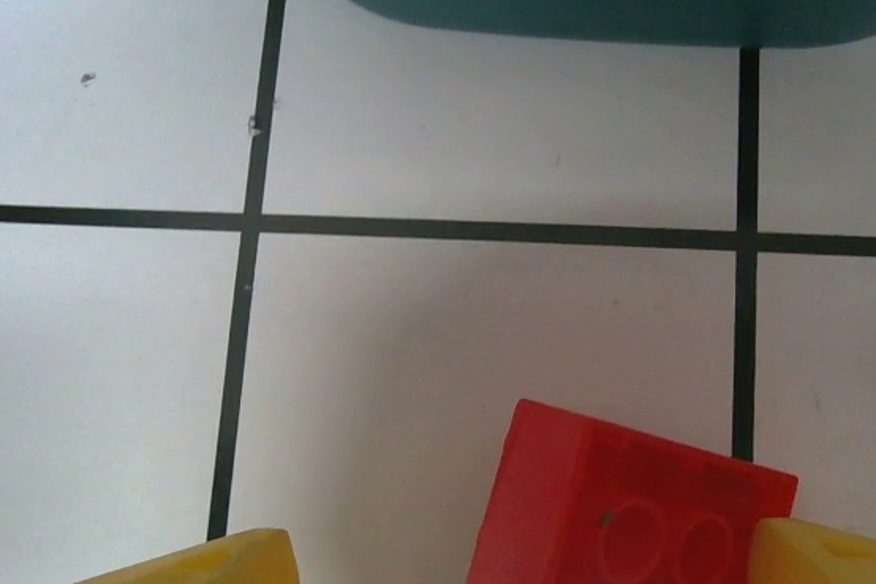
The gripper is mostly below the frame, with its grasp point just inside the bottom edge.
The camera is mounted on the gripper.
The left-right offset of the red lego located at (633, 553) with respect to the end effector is 1.6 cm to the right.
